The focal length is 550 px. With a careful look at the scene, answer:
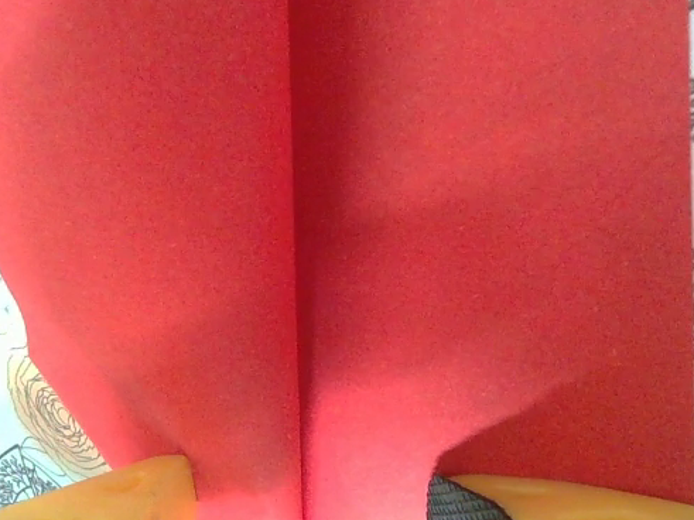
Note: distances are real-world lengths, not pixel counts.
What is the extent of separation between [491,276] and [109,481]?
60 mm

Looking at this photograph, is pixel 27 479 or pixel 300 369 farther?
pixel 27 479

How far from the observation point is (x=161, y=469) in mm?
81

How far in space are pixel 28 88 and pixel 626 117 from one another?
7.5cm

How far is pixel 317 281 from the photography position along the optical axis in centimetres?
7.3

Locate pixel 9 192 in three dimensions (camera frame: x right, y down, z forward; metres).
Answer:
(-0.053, -0.011, 0.084)

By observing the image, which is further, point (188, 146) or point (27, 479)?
point (27, 479)

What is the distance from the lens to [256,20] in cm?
6.0

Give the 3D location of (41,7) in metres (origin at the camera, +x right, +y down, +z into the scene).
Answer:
(-0.039, -0.032, 0.069)

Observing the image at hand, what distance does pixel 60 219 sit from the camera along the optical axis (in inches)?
3.22

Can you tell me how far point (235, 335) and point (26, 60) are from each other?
0.155 ft

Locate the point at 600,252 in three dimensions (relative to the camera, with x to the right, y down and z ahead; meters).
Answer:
(0.027, -0.001, 0.059)

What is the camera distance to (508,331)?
6.6 centimetres

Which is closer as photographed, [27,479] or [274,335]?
[274,335]

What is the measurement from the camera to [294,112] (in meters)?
0.065

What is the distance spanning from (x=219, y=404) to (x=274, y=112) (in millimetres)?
46

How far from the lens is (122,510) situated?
6.8 cm

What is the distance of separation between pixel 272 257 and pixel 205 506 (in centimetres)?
5.1

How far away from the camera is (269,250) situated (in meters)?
0.072

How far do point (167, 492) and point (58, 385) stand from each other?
0.037m

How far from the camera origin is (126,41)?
0.219 ft
